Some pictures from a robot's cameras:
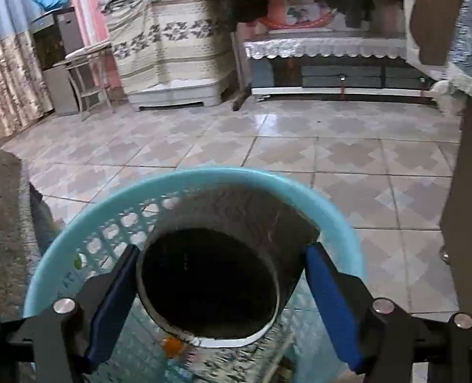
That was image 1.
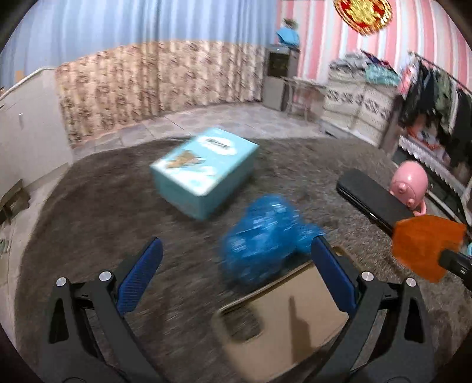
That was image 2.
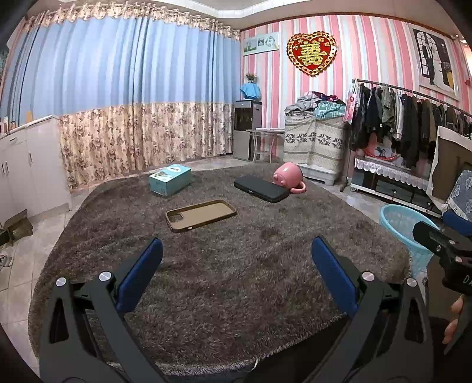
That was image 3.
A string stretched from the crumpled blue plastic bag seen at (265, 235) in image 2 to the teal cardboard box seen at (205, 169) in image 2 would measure 0.09 metres.
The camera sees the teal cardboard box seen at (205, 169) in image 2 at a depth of 0.18 metres.
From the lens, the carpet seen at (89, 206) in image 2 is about 0.18 metres away.
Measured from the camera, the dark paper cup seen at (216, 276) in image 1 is 0.11 metres away.
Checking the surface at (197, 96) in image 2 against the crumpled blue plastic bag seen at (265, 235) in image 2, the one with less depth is the crumpled blue plastic bag seen at (265, 235) in image 2.
